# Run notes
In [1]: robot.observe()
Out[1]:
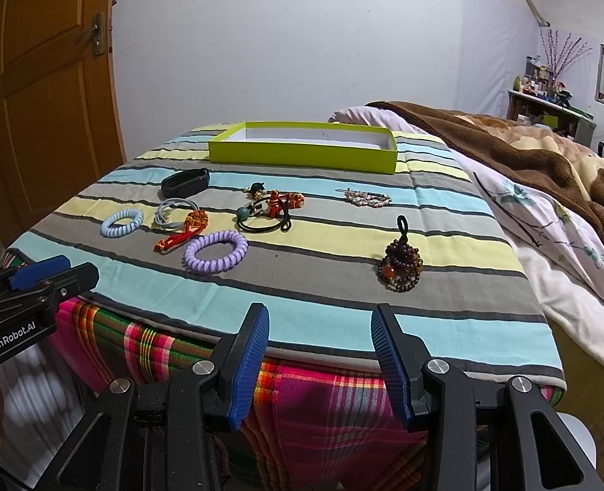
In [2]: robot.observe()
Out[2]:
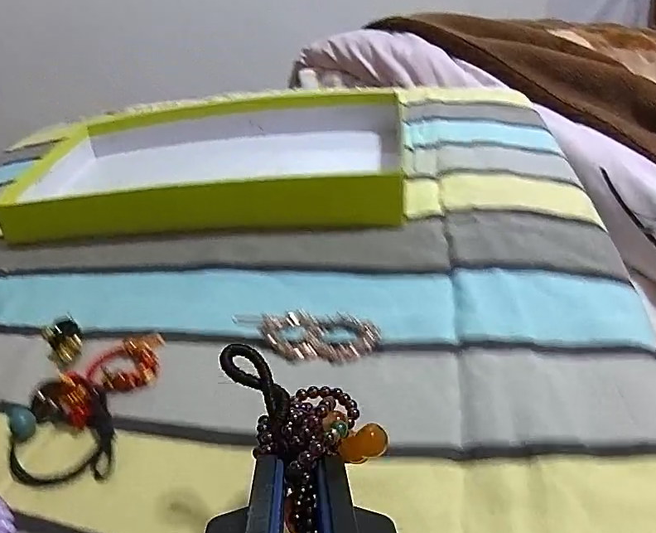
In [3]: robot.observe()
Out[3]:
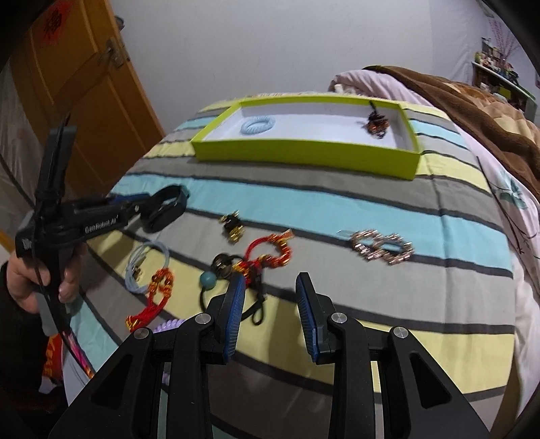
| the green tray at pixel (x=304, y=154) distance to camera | 20.5 cm. |
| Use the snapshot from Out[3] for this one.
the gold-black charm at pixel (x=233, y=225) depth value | 17.4 cm. |
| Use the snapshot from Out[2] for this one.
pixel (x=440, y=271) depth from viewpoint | 24.7 cm. |
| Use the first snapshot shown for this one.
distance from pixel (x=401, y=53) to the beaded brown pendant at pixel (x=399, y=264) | 172.7 cm. |
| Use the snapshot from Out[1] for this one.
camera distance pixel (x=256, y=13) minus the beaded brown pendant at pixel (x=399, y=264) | 88.1 cm. |
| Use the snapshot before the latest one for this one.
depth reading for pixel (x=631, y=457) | 15.1 cm. |
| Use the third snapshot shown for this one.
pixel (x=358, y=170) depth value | 19.4 cm. |
